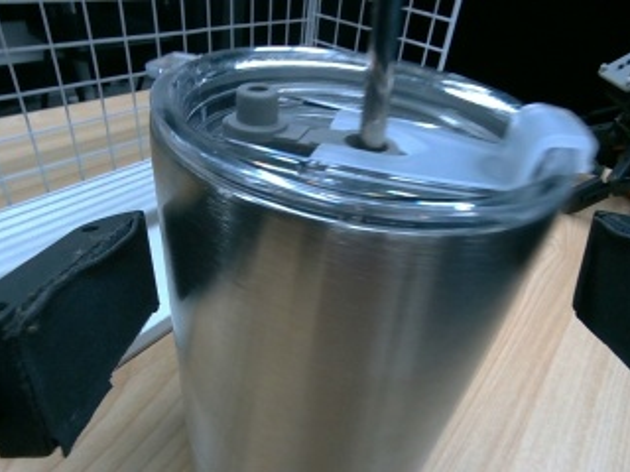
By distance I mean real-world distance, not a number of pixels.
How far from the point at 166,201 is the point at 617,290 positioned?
0.293 ft

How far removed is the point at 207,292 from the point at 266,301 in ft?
0.050

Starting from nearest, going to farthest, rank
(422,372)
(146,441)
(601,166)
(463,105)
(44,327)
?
(44,327) < (422,372) < (463,105) < (146,441) < (601,166)

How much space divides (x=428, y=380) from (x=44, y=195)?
0.311 meters

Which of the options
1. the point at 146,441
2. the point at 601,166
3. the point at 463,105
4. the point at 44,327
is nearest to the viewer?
the point at 44,327

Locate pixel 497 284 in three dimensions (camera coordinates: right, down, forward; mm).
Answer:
(36, 9, 82)

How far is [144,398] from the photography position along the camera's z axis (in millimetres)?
205

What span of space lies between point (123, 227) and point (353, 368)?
5.3cm

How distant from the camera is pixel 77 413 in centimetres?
6.9

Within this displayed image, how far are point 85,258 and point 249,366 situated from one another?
4.1 cm

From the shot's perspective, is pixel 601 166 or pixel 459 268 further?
pixel 601 166

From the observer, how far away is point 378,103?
0.317 feet

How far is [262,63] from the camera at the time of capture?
119 millimetres

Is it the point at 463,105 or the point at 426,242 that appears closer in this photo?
the point at 426,242

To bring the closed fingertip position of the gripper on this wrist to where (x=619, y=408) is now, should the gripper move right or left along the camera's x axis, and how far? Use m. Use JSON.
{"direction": "right", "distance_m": 0.154}

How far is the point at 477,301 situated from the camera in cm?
8.3

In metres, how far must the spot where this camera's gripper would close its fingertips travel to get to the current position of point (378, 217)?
0.046

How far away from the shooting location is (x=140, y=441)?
188 mm

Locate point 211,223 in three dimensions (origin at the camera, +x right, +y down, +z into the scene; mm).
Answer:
(-19, -2, 78)

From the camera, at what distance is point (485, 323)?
0.090 meters

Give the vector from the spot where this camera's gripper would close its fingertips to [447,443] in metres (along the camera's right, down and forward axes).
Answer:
(0.049, 0.094, 0.090)

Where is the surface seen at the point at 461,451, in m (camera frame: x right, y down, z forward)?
(0.070, 0.103, 0.200)

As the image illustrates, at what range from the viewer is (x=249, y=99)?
100 millimetres

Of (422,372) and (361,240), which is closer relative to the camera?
(361,240)

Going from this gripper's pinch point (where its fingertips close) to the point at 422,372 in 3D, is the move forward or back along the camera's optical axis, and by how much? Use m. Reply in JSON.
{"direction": "back", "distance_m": 0.022}

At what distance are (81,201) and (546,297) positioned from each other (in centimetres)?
34.0

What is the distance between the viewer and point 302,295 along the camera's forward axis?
3.06 inches
